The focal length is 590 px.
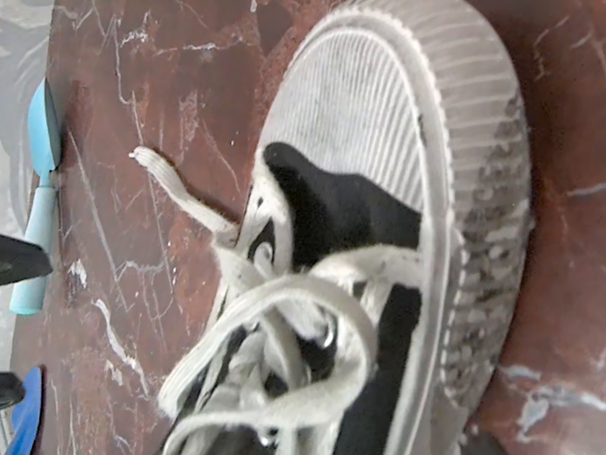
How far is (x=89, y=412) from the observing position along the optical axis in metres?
0.47

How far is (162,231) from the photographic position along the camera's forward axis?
1.185ft

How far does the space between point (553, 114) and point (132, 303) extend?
312mm

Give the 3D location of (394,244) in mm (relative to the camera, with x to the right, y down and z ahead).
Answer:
(22, 3, 140)

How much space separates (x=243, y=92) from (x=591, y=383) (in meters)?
0.19

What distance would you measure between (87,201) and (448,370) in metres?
0.40

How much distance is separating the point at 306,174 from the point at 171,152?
19.4 cm

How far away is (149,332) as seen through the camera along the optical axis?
374 millimetres

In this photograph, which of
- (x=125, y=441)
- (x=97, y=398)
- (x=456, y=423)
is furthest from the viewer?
(x=97, y=398)

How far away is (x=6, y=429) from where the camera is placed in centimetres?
71.0

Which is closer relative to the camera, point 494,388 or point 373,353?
point 373,353

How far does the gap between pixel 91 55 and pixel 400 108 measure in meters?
0.43

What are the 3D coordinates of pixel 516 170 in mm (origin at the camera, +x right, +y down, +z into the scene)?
(52, -13, 141)

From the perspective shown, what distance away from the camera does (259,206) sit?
19.0cm

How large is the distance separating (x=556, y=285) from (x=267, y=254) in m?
0.08

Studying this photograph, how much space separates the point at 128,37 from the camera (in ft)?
1.37

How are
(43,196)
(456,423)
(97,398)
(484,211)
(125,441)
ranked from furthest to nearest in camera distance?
(43,196), (97,398), (125,441), (456,423), (484,211)

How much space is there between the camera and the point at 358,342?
0.14 m

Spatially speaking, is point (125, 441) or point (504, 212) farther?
point (125, 441)

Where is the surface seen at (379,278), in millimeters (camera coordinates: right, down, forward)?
(18, 10, 141)

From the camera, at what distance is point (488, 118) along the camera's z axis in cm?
13.5

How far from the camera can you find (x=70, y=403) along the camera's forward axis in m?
0.51

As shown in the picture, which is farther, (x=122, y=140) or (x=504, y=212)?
(x=122, y=140)
